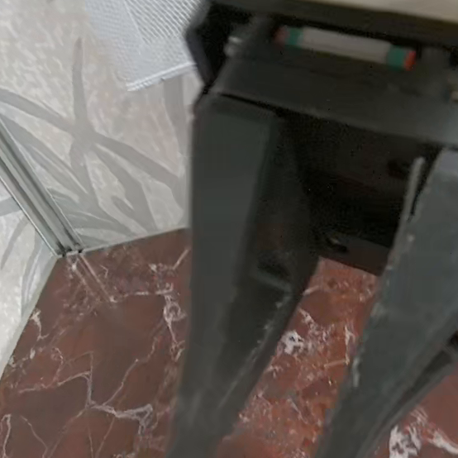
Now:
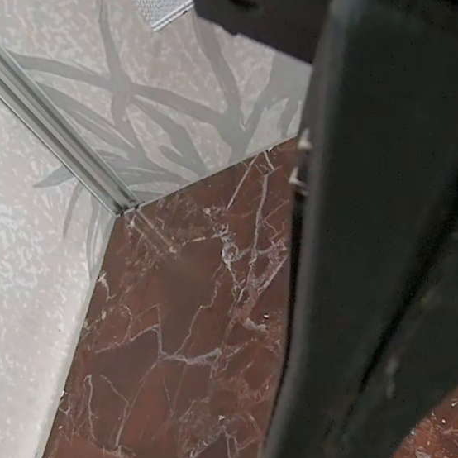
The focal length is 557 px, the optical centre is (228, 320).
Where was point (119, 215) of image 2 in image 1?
[61, 256]
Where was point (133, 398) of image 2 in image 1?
[53, 445]
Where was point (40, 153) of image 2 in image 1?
out of view
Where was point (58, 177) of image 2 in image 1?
[4, 208]
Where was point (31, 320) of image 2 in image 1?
out of view
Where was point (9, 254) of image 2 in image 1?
out of view
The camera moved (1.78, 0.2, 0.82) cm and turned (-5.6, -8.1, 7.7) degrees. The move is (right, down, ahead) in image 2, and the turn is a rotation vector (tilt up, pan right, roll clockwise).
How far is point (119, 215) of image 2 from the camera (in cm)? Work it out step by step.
Match in image 1: (61, 256)
Lens distortion: small, but non-square pixels can throw off triangulation
Depth by eye ~ 82.3 cm
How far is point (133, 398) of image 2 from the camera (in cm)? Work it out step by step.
Match in image 1: (53, 445)
Lens distortion: small, but non-square pixels can throw off triangulation
Depth by eye ~ 58.7 cm
